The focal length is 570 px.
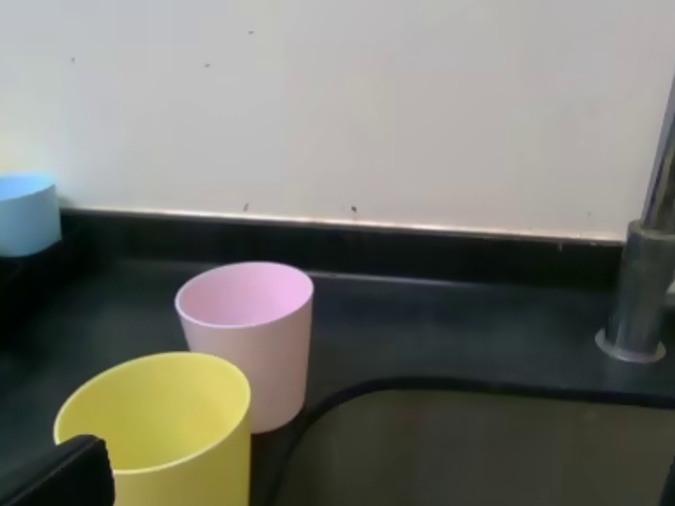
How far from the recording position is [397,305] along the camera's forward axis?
463 mm

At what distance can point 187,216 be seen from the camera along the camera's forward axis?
1.788ft

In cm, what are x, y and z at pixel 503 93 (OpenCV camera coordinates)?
(13.6, -13.0, 45.9)

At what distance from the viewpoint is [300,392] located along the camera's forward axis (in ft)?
1.122

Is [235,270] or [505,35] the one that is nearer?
[235,270]

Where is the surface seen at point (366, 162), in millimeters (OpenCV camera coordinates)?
(26, -79, 505)

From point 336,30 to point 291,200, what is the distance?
0.152 m

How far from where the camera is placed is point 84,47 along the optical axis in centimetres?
52.1

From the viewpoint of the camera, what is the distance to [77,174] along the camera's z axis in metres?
0.569

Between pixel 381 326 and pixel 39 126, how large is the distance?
1.225 feet

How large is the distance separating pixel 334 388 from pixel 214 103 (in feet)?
0.929

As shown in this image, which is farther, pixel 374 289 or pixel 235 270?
pixel 374 289

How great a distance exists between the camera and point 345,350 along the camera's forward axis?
1.336 feet

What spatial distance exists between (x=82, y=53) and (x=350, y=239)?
282 millimetres

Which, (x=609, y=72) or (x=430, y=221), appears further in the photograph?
(x=430, y=221)

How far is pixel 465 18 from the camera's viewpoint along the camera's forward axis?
0.445 meters

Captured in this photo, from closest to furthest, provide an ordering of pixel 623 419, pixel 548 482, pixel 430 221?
pixel 548 482 < pixel 623 419 < pixel 430 221

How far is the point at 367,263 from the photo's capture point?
51.5 centimetres

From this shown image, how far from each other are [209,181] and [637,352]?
0.390 m

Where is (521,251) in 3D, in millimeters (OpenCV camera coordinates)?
(159, -2, 482)

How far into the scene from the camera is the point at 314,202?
52.9 centimetres

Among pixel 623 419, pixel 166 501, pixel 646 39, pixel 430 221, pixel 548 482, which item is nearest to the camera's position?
pixel 166 501

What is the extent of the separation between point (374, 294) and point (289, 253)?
0.318 ft
